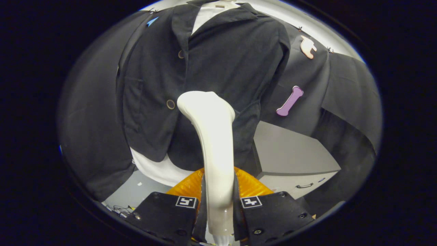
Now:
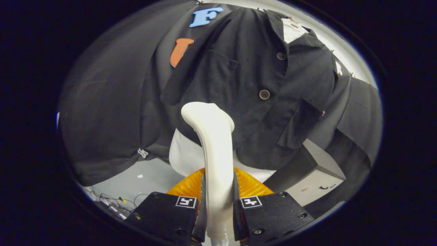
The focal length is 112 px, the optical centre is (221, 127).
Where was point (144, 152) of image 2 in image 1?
hidden
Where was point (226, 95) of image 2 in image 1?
[144, 112]
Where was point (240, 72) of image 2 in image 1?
[147, 89]
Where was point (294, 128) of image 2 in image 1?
hidden
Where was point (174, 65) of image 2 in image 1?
hidden
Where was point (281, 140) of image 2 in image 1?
hidden
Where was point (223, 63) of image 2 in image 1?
[135, 86]
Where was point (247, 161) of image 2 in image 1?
[183, 164]
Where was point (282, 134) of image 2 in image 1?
hidden
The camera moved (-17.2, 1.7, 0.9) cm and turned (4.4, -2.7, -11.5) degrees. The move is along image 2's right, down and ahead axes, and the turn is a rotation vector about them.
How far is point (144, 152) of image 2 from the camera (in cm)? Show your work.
In image 1: hidden, so can't triangulate
Estimated depth ~ 109.9 cm
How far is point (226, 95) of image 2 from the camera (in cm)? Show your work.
In image 1: (144, 112)
Lens distortion: too large to triangulate
Estimated depth ~ 21.8 cm
